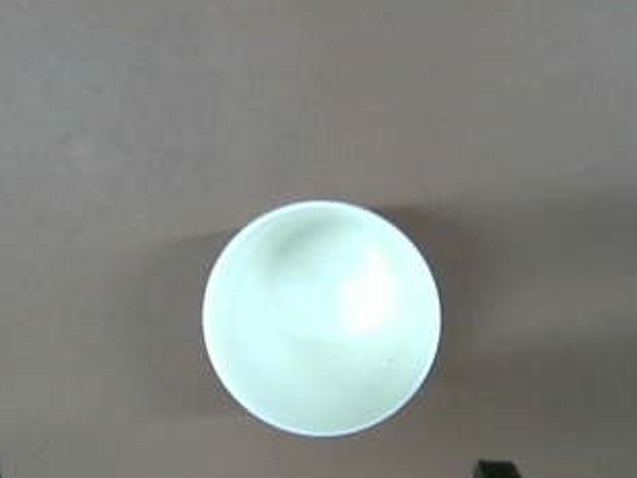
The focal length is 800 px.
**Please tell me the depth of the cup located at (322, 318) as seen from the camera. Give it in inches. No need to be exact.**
About 13 in.

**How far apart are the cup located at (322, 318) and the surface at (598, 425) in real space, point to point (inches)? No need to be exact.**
About 5 in.

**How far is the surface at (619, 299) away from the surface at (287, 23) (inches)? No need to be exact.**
About 7 in.

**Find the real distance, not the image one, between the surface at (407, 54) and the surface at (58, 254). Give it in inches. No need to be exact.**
About 7 in.

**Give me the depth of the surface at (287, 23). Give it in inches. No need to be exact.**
About 13 in.

